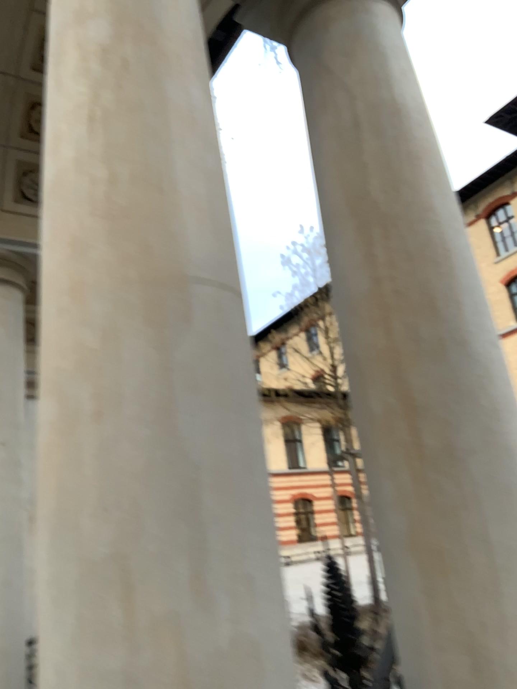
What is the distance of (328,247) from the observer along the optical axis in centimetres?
156

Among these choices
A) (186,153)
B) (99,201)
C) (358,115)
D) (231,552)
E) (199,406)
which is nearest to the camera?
(231,552)

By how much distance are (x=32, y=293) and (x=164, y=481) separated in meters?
2.77

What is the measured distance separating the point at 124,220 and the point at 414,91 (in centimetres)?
104

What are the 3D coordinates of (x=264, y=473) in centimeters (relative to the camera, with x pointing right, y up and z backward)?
(1, -22, -94)

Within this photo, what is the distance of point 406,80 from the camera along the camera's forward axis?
5.29 feet

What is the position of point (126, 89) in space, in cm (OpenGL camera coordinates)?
(-25, 47, -109)

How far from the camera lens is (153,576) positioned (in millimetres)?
778

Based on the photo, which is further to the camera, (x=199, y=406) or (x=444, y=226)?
(x=444, y=226)

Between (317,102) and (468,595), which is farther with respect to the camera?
(317,102)

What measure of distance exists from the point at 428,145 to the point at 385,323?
20.6 inches

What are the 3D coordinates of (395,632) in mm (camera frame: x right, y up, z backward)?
(304, -649, -1271)

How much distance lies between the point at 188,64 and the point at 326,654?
1.20 m

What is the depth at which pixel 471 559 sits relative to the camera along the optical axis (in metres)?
1.15

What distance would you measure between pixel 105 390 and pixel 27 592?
7.35 feet

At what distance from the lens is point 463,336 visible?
52.0 inches

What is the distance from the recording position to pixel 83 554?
2.66 feet

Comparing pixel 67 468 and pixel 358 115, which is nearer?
pixel 67 468

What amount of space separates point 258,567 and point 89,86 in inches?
35.9

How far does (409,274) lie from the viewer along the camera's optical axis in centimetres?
138

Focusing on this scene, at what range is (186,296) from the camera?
944 millimetres

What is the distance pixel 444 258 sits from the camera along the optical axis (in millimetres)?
1395

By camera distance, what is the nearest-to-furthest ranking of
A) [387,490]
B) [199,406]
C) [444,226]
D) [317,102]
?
[199,406] → [387,490] → [444,226] → [317,102]
